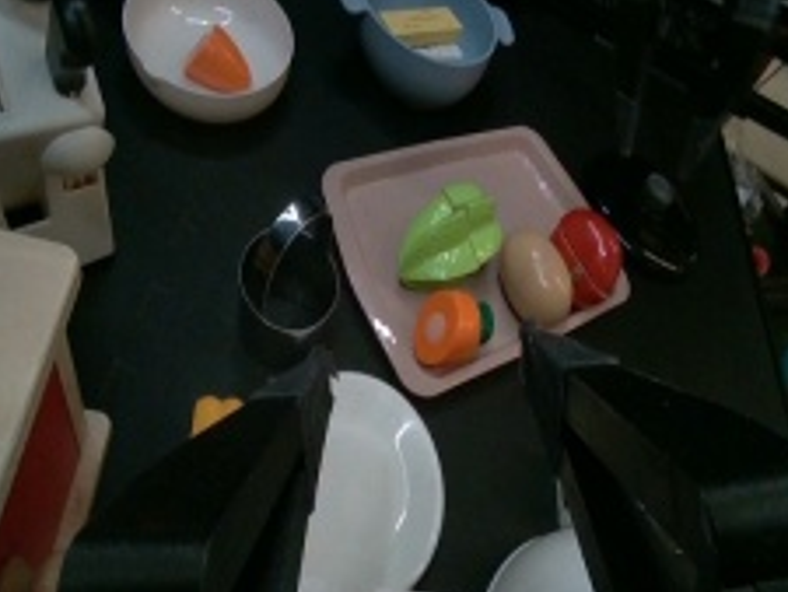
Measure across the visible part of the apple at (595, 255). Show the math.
Actual size ≈ 4.6 cm
Opposite edges: (569, 263), (623, 248)
Size in the image = √((623 − 569)² + (263 − 248)²) = 56 px
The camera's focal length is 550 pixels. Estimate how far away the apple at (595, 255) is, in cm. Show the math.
Depth = focal length × actual size ÷ size in the image = 550 × 4.6 ÷ 56 = 45.2 cm
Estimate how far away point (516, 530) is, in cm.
34.4
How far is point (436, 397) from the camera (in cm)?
37.0
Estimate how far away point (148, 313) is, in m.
0.339
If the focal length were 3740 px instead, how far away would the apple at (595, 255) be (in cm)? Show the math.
Depth = focal length × actual size ÷ size in the image = 3740 × 4.6 ÷ 56 = 307.2 cm
